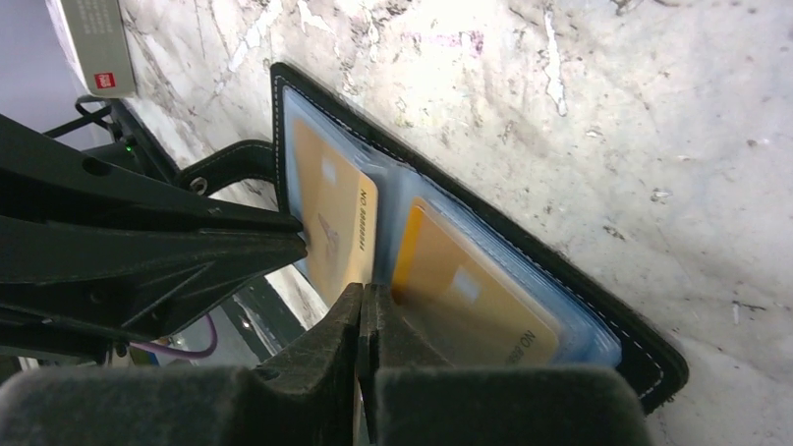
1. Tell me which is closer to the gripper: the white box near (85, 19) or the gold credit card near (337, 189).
The gold credit card
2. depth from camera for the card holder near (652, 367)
Around 87 millimeters
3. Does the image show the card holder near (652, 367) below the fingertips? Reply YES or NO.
YES
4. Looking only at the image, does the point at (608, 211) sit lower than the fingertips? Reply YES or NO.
NO
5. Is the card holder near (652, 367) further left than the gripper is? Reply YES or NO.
NO
